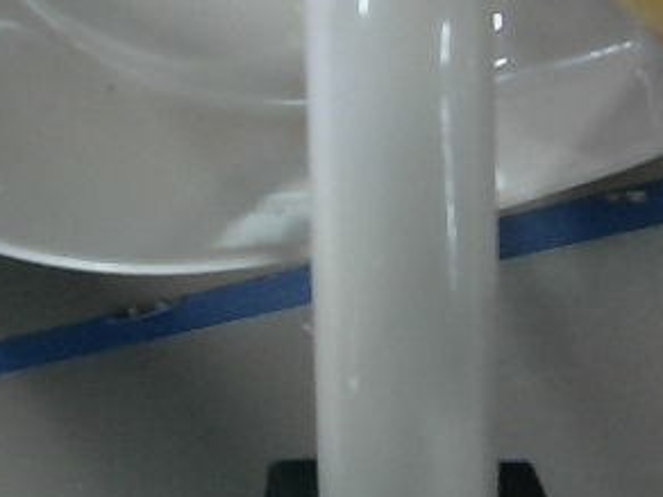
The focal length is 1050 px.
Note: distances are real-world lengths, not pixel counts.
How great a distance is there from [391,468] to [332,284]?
2.3cm

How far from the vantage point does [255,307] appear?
251mm

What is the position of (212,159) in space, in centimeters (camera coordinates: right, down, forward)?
(-2.5, -1.8, 21.6)

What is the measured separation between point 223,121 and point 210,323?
0.195 ft

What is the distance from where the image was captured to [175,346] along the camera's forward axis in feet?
0.87

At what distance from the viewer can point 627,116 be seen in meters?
0.19

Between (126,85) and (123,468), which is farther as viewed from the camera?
(123,468)

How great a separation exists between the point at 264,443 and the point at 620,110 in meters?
0.13

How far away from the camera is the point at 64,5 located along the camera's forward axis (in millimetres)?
220

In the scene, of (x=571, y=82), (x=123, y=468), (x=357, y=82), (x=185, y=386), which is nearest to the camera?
(x=357, y=82)

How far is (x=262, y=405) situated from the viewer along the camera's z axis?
10.47 inches

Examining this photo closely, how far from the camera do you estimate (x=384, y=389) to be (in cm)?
12.9

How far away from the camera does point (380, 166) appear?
4.80 inches

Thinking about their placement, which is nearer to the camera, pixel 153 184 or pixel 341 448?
pixel 341 448

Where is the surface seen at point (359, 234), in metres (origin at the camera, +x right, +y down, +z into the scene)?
(0.003, -0.002, 0.125)

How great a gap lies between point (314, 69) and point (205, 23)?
9.4cm

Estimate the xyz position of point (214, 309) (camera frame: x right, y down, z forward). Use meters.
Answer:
(-0.028, 0.015, 0.255)

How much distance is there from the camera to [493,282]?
0.13 m

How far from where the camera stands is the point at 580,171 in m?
0.20

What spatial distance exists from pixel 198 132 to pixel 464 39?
0.11 meters

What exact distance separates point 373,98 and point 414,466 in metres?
0.04

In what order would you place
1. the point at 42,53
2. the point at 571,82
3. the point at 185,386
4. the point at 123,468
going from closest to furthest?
the point at 571,82 → the point at 42,53 → the point at 185,386 → the point at 123,468

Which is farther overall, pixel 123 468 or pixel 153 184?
pixel 123 468
